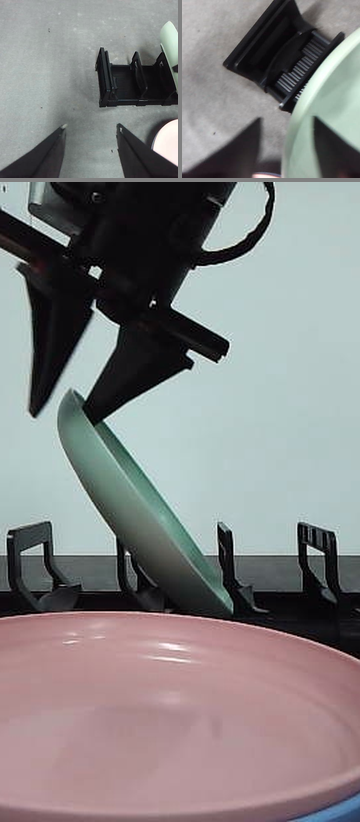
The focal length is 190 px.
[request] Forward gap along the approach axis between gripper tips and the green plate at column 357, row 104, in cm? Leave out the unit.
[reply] 3.4
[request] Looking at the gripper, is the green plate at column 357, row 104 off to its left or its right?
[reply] right
